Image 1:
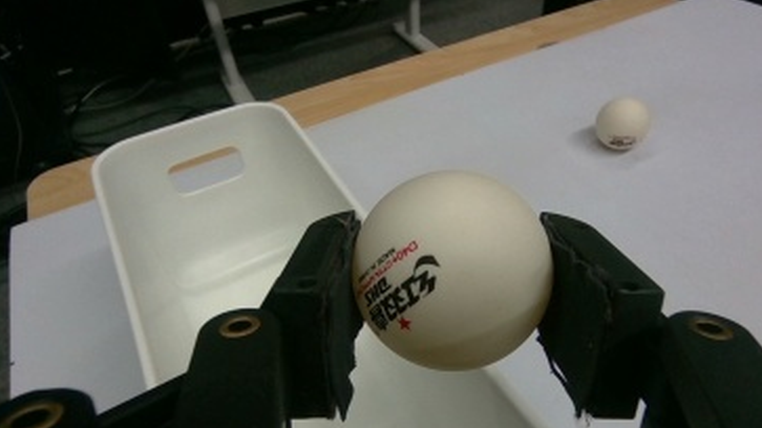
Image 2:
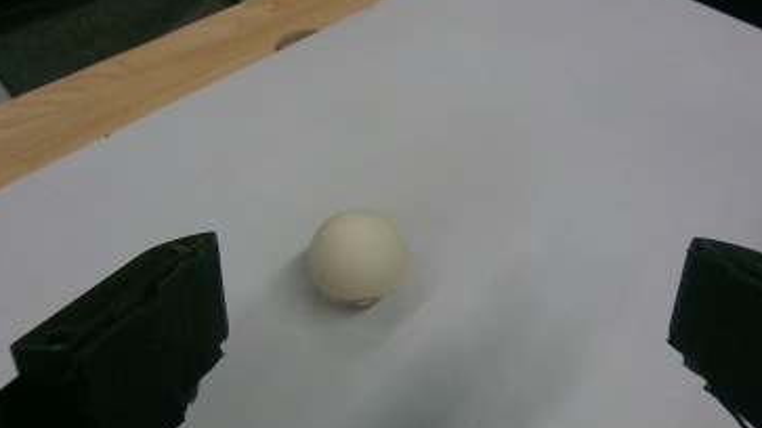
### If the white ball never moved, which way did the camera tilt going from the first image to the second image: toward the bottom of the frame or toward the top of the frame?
toward the top of the frame

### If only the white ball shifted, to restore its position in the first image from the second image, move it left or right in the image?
right

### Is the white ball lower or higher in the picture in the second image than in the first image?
lower

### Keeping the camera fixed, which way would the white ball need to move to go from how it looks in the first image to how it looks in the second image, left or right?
left

